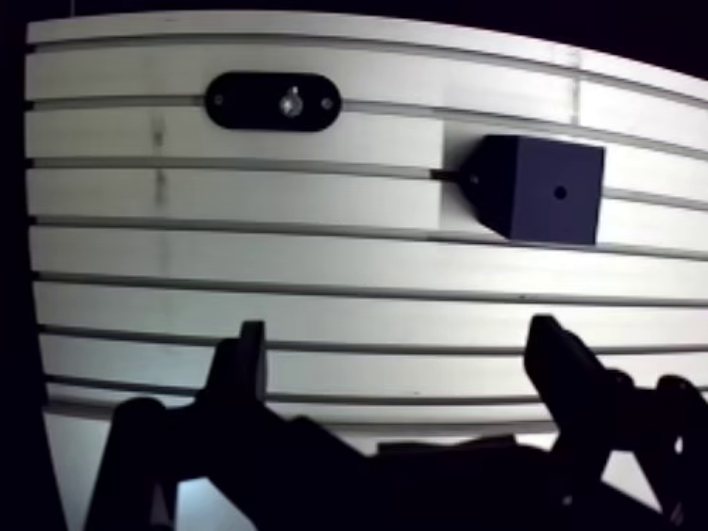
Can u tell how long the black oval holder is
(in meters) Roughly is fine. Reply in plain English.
The maximum extent of the black oval holder is roughly 0.10 m.
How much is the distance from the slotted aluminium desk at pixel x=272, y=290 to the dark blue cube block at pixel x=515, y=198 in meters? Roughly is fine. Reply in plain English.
The estimated distance from the dark blue cube block to the slotted aluminium desk is 0.21 m.
